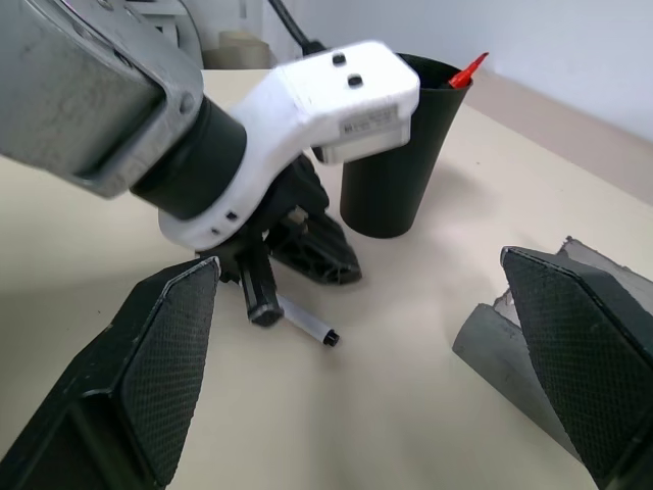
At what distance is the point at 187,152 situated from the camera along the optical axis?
142 mm

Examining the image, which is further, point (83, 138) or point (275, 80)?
point (275, 80)

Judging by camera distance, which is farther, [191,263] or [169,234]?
[169,234]

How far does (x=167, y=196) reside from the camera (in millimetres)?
152

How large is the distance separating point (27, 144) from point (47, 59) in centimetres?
2.5

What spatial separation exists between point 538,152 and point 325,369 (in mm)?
384

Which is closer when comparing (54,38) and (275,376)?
(54,38)

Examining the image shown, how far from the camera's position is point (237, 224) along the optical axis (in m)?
0.17

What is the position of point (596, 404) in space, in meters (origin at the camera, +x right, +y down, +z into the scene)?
(0.046, 0.027, 0.067)

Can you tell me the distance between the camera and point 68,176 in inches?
4.82

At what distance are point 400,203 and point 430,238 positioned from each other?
0.143 ft

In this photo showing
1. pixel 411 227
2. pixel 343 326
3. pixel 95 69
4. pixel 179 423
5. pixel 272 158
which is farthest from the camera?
pixel 411 227

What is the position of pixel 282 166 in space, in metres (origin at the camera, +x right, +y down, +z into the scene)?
(-0.016, -0.030, 0.160)

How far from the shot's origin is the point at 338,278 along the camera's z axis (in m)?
0.24

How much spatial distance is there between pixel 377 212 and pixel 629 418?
0.23 m

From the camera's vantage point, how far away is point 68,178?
12.3cm

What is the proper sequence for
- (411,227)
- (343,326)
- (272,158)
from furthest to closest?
(411,227)
(343,326)
(272,158)

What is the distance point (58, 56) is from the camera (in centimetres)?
9.6

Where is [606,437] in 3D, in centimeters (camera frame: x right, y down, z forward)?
(4.6, 3.2, 6.5)

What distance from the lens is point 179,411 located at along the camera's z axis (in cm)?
7.3

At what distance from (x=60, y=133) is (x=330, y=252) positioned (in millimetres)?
139

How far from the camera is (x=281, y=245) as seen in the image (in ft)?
0.68

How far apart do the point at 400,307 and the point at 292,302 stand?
0.07 m
